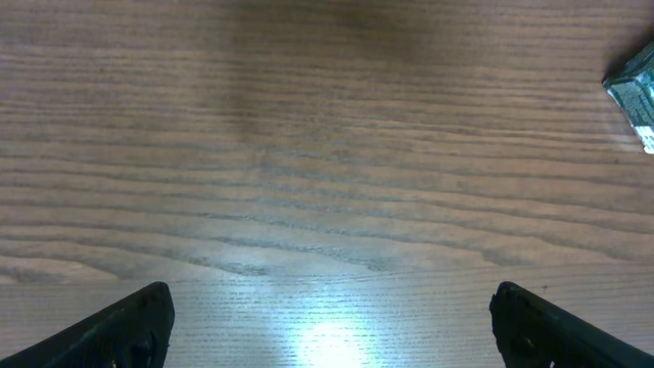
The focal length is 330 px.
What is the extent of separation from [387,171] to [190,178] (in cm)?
12.4

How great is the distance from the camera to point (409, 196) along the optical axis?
8.60 inches

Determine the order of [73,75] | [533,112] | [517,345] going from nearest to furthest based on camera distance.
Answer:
[517,345], [73,75], [533,112]

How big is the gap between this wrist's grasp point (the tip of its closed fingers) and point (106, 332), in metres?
0.053

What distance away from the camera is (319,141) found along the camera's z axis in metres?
0.209

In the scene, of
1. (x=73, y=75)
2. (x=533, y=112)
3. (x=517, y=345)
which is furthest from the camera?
(x=533, y=112)

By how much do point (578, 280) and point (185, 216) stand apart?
0.908 ft

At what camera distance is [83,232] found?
20.4 cm

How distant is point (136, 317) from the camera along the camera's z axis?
0.082 meters

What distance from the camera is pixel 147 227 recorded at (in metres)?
0.207

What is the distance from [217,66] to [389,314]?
196 millimetres

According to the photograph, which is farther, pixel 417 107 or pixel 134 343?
pixel 417 107

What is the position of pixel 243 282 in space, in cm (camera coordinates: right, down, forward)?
(-5.6, 6.4, 21.7)

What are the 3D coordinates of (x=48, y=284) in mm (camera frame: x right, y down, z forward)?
(-177, 63, 206)

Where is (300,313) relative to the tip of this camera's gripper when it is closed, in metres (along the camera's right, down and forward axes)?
(-0.018, 0.053, 0.128)

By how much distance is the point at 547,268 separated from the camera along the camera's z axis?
234mm

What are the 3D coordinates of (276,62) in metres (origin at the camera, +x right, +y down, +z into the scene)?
(-0.032, -0.074, 0.201)

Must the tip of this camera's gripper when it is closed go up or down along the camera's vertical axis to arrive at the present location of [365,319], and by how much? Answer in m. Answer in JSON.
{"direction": "down", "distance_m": 0.059}

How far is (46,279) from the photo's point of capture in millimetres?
206

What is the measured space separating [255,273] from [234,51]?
5.48 inches

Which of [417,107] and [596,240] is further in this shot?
[596,240]

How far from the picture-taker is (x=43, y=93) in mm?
192

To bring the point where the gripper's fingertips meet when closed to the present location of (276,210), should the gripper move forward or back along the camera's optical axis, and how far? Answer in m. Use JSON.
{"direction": "forward", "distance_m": 0.117}

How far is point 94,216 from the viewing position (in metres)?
0.203

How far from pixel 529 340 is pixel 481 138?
0.546 ft

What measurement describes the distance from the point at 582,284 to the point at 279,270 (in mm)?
218
